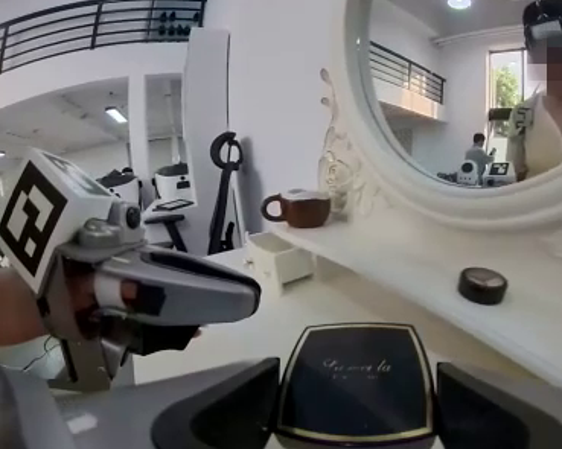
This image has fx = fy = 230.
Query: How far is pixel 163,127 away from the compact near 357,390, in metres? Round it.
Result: 4.47m
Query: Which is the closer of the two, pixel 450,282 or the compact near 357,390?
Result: the compact near 357,390
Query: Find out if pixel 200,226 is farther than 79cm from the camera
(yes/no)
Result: yes
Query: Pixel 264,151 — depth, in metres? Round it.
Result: 0.94m
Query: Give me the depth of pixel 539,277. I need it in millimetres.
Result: 137mm
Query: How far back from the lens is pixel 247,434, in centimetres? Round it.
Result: 7cm
